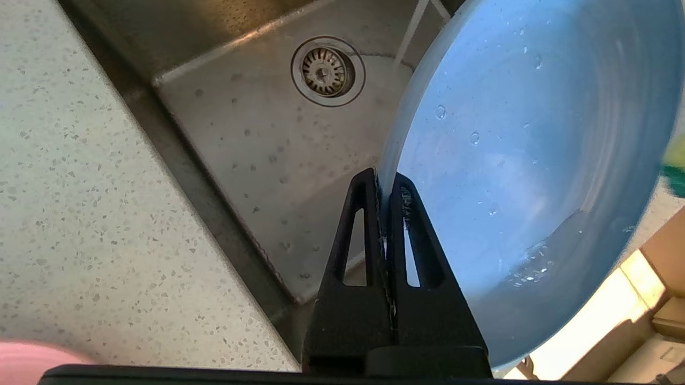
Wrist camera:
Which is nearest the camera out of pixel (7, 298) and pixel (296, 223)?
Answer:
pixel (7, 298)
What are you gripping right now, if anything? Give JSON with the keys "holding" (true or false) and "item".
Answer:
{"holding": true, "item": "wet blue plate or shallow bowl"}
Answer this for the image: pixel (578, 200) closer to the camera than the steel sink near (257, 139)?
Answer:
yep
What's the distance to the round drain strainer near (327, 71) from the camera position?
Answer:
0.545 meters
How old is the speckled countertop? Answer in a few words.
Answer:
Can't tell from a photo.
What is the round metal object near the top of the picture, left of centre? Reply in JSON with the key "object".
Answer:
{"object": "sink drain strainer"}
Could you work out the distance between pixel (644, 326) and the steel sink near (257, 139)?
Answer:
1.509 meters
